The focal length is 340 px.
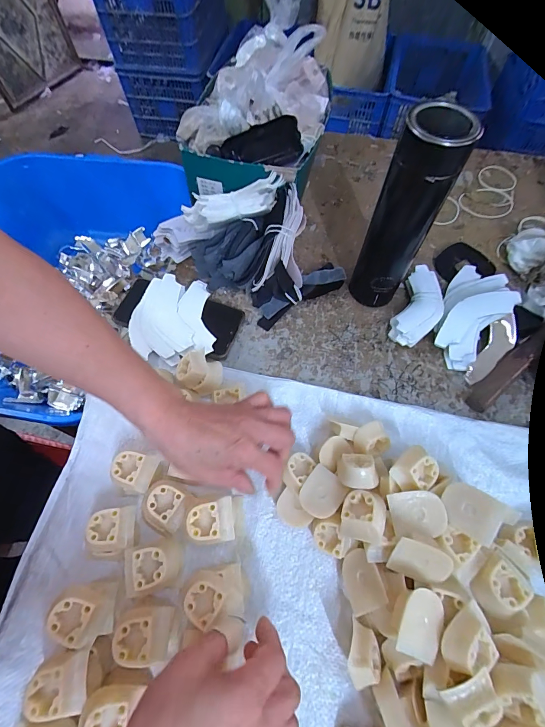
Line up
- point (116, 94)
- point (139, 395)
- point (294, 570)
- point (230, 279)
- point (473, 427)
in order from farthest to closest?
1. point (116, 94)
2. point (230, 279)
3. point (473, 427)
4. point (294, 570)
5. point (139, 395)

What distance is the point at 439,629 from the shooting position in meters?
0.26

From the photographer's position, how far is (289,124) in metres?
0.43

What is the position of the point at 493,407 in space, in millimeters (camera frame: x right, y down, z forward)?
(268, 53, 408)

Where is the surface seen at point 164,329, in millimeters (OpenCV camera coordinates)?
(-138, -44, 430)

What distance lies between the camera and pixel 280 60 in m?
0.47

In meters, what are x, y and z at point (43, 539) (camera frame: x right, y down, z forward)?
(-0.232, 0.178, 0.341)

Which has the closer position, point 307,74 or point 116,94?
point 307,74

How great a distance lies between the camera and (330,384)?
42.0 cm

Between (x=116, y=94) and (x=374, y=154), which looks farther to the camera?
(x=116, y=94)

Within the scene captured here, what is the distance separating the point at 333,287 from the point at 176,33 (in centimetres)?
162.5

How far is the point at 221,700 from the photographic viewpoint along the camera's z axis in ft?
0.65

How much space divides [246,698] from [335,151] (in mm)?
748

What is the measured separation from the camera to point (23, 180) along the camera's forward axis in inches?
31.16

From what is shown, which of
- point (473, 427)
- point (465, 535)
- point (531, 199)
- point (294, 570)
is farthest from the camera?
point (531, 199)

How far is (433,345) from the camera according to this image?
44.3 cm

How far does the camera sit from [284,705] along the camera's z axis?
0.750 ft

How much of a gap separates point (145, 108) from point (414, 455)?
6.886 feet

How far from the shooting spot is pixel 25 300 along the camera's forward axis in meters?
0.24

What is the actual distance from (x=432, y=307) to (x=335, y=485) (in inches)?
10.37

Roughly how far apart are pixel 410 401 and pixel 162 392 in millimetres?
293

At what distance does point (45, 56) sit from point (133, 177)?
1886 mm

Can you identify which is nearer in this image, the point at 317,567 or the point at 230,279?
the point at 317,567
